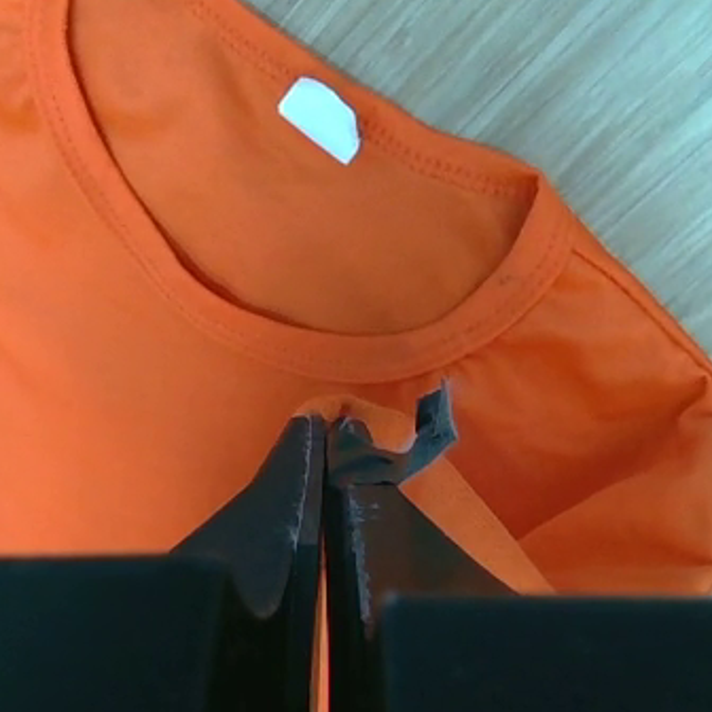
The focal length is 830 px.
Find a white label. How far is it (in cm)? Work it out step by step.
Position in the image: (308, 107)
Edges: (289, 89), (358, 144)
Apparent size = √((358 - 289)² + (144 - 89)²) = 88 px
Real size ≈ 2.7 cm
Depth = focal length × real size / apparent size = 830 × 2.7 / 88 = 25.5 cm
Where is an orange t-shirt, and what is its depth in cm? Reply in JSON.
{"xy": [15, 272], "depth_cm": 29.1}
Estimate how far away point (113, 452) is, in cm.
29.7
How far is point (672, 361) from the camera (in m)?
0.24
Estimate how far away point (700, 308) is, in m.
0.23
